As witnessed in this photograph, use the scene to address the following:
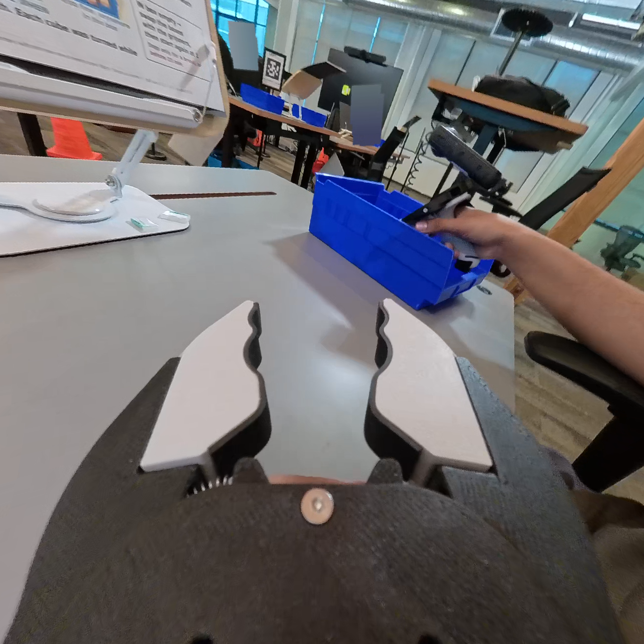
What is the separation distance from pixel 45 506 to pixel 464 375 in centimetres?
20.0

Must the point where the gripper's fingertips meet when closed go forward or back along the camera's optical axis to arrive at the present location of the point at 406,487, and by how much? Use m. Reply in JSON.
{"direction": "back", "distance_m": 0.092}

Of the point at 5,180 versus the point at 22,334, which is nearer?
the point at 22,334

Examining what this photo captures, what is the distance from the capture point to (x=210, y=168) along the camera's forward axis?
2.167 feet

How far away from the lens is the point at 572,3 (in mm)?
3271

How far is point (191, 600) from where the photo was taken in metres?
0.040

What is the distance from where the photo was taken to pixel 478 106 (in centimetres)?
135.5

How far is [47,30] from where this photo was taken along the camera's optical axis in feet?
0.668

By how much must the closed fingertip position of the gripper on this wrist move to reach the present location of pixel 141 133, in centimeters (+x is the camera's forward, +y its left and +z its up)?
(17.8, 21.4, 21.6)

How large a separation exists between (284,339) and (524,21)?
3475 millimetres

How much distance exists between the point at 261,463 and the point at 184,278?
220 mm

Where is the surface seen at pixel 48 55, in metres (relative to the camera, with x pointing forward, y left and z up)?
(0.205, 0.208, 0.202)

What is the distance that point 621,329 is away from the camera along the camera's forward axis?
314 millimetres

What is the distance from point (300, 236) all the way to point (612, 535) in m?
0.515

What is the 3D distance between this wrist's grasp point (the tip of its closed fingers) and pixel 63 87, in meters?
0.270

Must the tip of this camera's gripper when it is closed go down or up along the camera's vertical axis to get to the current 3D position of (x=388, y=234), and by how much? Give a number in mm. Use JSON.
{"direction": "up", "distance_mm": 120}

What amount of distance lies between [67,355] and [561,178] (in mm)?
7070

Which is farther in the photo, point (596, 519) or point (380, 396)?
point (596, 519)

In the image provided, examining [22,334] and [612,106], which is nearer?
[22,334]

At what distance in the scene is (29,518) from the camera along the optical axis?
0.417ft

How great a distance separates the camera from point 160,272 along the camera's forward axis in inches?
11.70

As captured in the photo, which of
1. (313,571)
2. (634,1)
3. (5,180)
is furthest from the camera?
(634,1)

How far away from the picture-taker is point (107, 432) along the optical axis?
67mm

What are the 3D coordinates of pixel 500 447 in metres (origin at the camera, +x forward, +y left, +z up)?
(0.064, -0.043, -0.030)

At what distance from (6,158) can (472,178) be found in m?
0.666

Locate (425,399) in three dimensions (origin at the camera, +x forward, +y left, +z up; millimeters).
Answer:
(76, -29, -22)

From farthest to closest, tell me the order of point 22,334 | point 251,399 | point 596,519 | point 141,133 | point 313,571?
point 141,133
point 596,519
point 22,334
point 251,399
point 313,571
